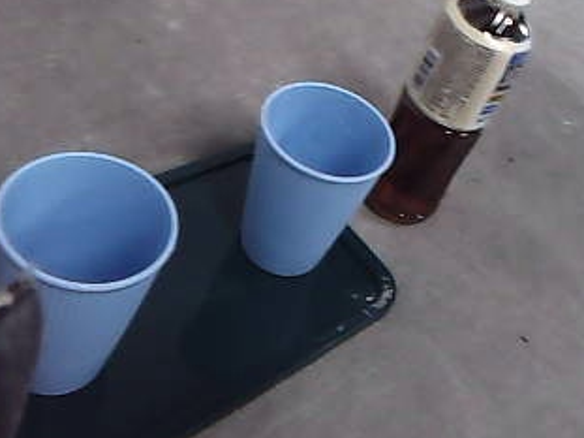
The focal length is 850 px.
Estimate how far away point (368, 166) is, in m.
0.529
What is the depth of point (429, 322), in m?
0.573
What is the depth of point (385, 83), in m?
0.761
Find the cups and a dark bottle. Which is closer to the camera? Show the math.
Cups: pixel (83, 265), depth ≈ 45.8 cm
Dark bottle: pixel (459, 96), depth ≈ 55.3 cm
Compare the depths: 45.8 < 55.3
Answer: cups
